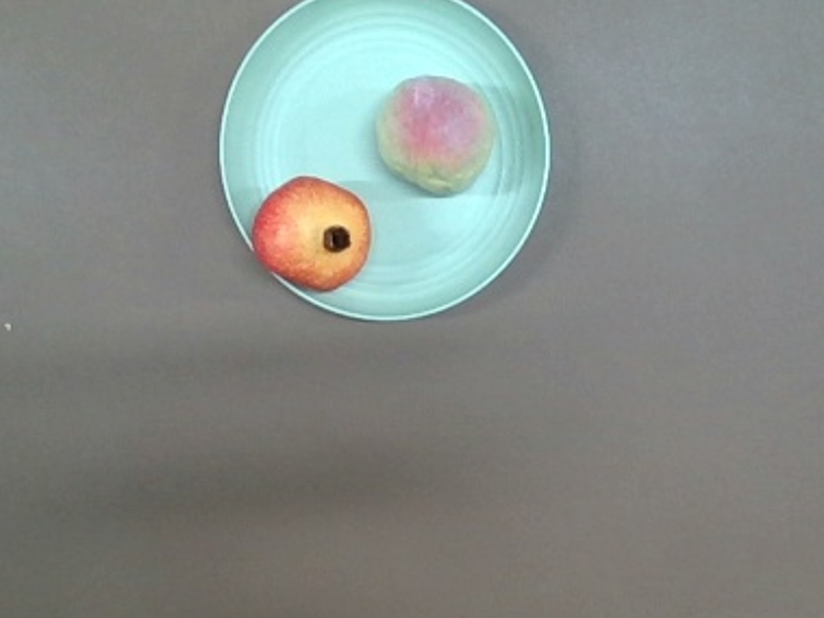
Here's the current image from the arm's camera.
Prompt: The fruit seen at column 311, row 229 width? [centimeters] Number only.
Response: 7.4

Prompt: Calculate the distance from the fruit seen at column 311, row 229 to the green plate seen at column 311, row 83. [centimeters] Number only.
Response: 12.0

